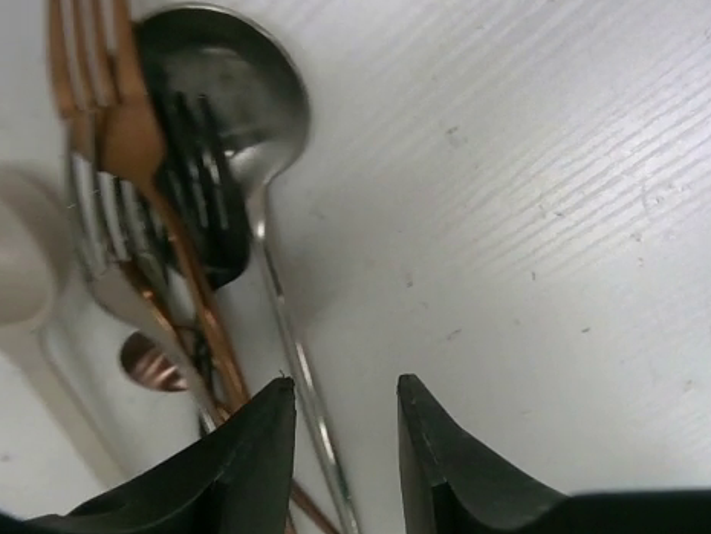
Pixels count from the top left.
What's the depth of the spot at 147,140 in this frame?
[1] 2.6 inches
[2] 3.9 inches
[3] 5.8 inches
[4] 8.7 inches
3
Straight-line distance, the spot at 568,305 to the spot at 373,135?
[1] 3.1 inches
[2] 1.5 inches
1
From this vantage point, how far off is the spot at 568,305?
[1] 23.3 inches
[2] 4.1 inches
[3] 13.1 inches
[4] 7.3 inches
4
Would the spot at 373,135 be more than 20 inches from the camera in this shot?
[1] Yes
[2] No
2
